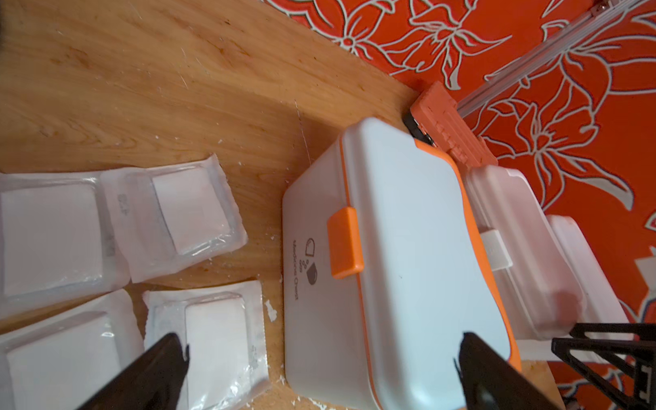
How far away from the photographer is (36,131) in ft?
0.702

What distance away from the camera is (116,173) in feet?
0.740

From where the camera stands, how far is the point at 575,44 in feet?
2.133

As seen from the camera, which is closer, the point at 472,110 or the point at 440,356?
the point at 440,356

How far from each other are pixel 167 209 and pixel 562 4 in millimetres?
861

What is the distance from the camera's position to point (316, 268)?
0.246 m

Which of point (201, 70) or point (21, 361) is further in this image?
point (201, 70)

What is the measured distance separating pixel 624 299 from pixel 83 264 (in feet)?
2.840

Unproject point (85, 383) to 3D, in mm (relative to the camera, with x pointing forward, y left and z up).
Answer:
(182, 161, -111)

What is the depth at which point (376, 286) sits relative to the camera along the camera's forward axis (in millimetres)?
190

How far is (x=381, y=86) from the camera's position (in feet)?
1.998

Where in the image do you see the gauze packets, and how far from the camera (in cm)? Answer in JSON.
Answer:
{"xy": [199, 205], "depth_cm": 26.7}

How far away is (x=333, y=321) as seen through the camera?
216mm

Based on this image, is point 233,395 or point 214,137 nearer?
point 233,395

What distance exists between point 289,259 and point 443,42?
62.6cm

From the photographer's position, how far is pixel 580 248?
46.9cm

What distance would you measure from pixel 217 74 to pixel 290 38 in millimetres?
185

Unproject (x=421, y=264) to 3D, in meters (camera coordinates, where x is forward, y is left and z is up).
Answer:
(0.204, -0.068, -0.040)
